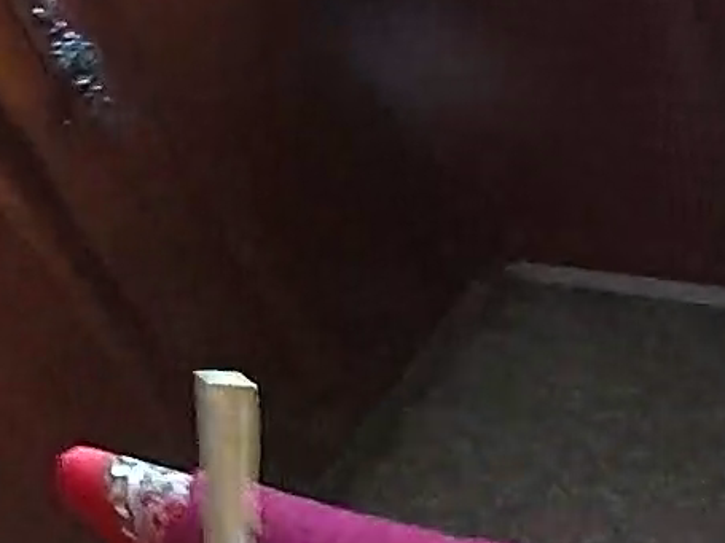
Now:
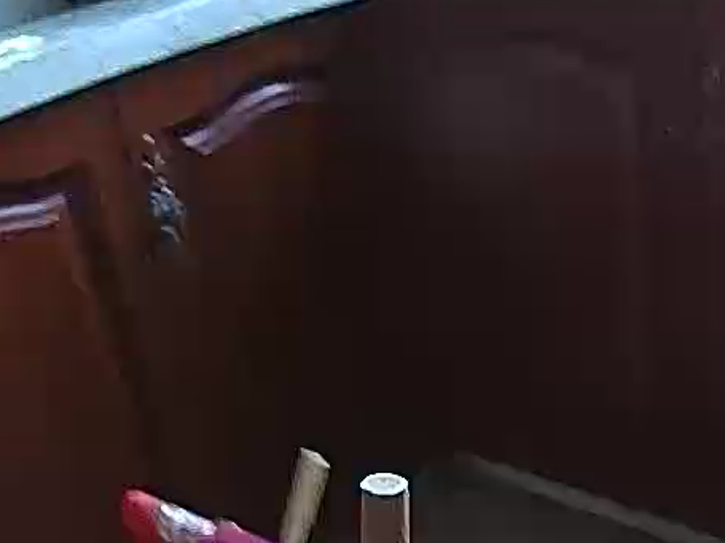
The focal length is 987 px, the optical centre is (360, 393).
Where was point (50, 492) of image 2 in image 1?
[24, 440]
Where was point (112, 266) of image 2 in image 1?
[25, 144]
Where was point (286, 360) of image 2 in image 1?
[275, 203]
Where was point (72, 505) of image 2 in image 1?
[56, 447]
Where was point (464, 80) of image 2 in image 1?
out of view
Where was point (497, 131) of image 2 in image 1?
out of view
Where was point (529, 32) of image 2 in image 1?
out of view
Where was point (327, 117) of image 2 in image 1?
out of view
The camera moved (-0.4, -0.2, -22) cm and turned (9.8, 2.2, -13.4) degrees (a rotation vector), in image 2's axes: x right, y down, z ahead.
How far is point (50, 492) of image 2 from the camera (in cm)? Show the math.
In image 1: (24, 440)
Lens distortion: too large to triangulate
Depth ≈ 98.2 cm
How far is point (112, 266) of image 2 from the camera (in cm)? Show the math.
In image 1: (25, 144)
Lens distortion: too large to triangulate
Depth ≈ 97.1 cm
